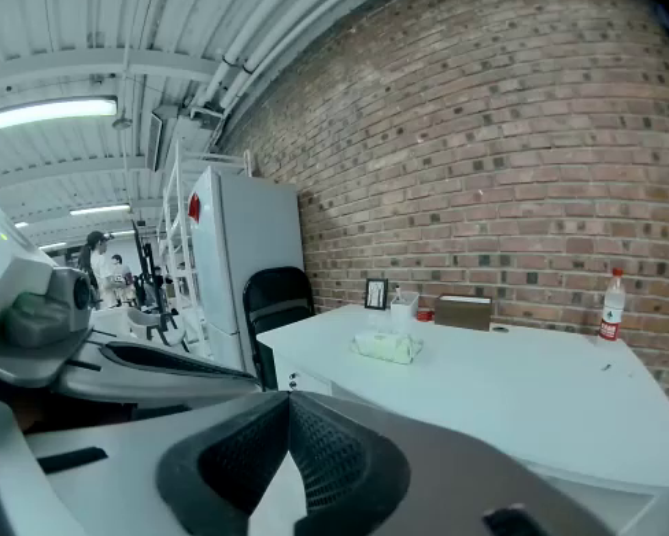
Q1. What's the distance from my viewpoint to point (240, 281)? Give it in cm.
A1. 94.7 cm.

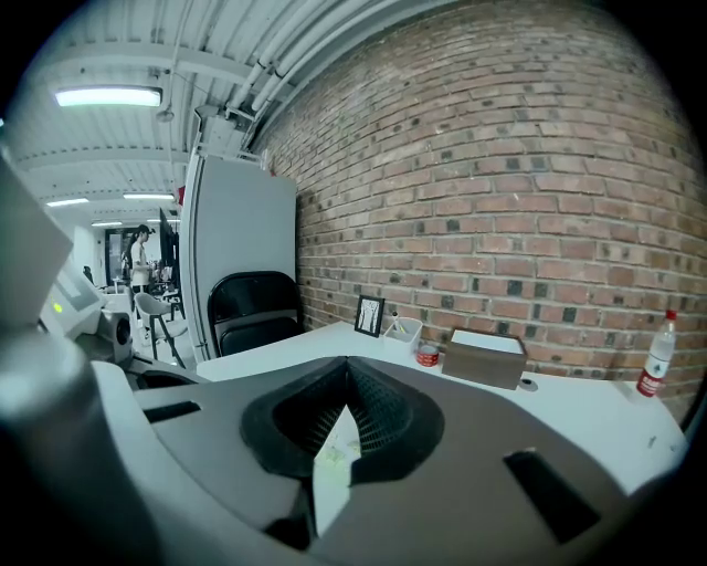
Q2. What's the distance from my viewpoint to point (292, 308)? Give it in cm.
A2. 83.5 cm.

